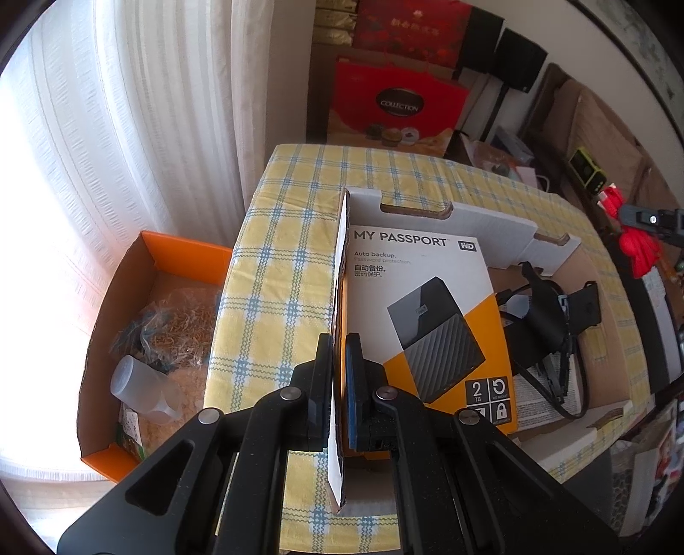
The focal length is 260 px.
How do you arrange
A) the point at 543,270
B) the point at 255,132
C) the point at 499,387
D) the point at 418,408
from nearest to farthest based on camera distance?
the point at 418,408 < the point at 499,387 < the point at 543,270 < the point at 255,132

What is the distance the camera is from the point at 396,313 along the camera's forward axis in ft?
0.472

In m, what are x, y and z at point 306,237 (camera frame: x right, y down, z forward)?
(-0.028, -0.033, 0.222)

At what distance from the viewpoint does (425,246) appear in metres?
0.173

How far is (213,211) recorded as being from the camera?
0.383 metres

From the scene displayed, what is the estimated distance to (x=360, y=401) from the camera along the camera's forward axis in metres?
0.076

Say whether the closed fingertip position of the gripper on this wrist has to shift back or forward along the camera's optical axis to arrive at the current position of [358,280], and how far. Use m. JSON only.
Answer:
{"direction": "forward", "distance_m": 0.023}

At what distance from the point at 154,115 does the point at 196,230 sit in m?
0.219

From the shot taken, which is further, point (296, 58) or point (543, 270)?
point (296, 58)

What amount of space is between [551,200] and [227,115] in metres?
0.514

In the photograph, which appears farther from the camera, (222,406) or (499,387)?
(222,406)

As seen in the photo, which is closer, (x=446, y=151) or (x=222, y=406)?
(x=222, y=406)

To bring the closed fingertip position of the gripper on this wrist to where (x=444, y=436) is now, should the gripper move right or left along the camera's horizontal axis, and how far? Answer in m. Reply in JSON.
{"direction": "right", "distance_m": 0.031}

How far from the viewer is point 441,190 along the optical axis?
0.283 metres

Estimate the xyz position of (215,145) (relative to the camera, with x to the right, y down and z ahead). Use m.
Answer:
(-0.168, -0.176, 0.298)

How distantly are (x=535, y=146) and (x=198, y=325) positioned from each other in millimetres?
1238

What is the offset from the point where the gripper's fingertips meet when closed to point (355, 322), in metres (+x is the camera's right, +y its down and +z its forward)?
(0.008, -0.010, 0.008)

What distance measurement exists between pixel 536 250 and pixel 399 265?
151 millimetres

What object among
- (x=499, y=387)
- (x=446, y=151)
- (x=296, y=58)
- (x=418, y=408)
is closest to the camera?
(x=418, y=408)

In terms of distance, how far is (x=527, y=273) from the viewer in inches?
7.60

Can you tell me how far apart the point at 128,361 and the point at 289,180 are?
275 mm

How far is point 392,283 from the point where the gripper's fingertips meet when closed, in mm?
50

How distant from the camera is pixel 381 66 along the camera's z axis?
439 mm

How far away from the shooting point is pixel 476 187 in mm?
304

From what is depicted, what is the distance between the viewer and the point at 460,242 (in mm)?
179

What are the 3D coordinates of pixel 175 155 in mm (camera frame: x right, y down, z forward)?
(-212, -157, 268)

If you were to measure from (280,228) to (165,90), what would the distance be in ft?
0.716
